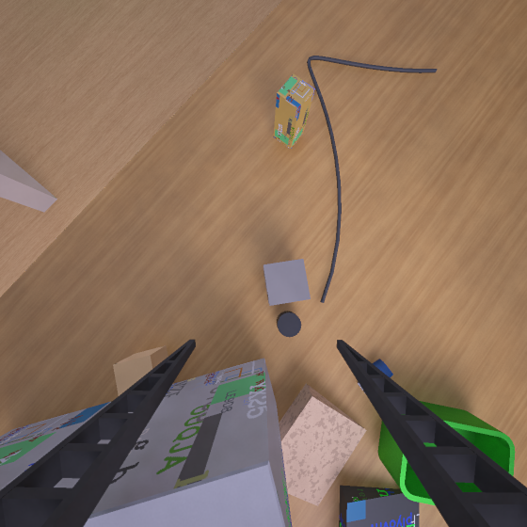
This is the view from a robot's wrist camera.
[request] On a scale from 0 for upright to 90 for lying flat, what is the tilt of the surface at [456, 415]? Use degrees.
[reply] 0
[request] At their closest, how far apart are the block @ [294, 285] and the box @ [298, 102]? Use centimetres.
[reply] 12
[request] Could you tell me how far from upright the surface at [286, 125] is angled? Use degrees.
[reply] 0
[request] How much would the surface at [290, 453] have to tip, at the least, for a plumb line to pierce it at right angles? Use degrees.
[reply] 20
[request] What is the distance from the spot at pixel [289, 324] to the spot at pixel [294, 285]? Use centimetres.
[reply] 4
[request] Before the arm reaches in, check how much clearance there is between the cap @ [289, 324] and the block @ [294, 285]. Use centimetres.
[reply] 1
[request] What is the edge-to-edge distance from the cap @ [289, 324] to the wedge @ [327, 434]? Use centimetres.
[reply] 5
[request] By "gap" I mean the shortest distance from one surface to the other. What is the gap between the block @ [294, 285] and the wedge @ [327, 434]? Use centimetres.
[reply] 8
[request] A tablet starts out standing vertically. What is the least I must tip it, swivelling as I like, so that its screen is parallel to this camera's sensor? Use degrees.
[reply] 84
